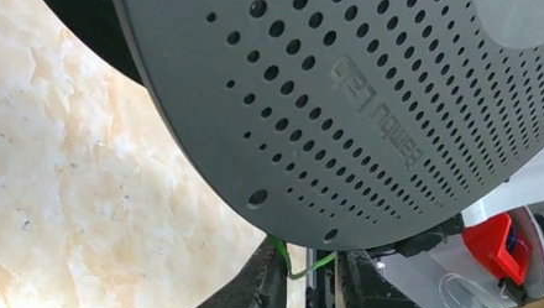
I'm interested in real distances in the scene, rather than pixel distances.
How far is it from the point at (259, 149) over to the point at (413, 66)?
Answer: Straight-line distance, the point at (259, 149) to the point at (413, 66): 1.3 inches.
The point at (215, 94) is how far from the point at (408, 16)?
Answer: The point at (408, 16) and the point at (215, 94) sit about 1.4 inches from each other.
Work out how far the point at (413, 66) is from the camera's viewpoint.
Answer: The distance between the lens and the point at (413, 66) is 3.8 inches.
is the point at (215, 94) behind the point at (131, 120) depth-wise
Answer: No.
depth from camera for the point at (313, 53)
Answer: From where the picture was taken, the point at (313, 53) is about 3.1 inches away.
How far from the camera would you say the point at (259, 149) is?
Answer: The camera sees the point at (259, 149) at a depth of 3.3 inches.
distance from camera to the point at (181, 296)?
Answer: The point at (181, 296) is at a depth of 14.8 inches.
